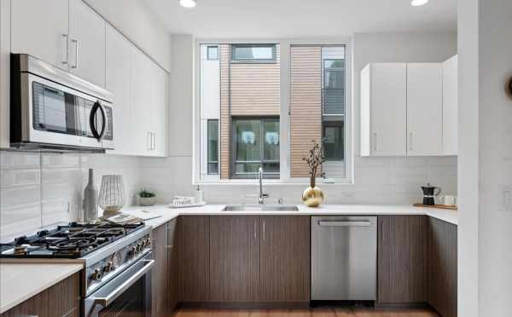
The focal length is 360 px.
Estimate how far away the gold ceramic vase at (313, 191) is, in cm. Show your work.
Endpoints: (312, 177), (312, 207)
True size ≈ 29.0 cm
Size in pixels = 207 − 177 = 30 px
Depth = focal length × true size / size in pixels = 360 × 29.0 / 30 = 348.0 cm
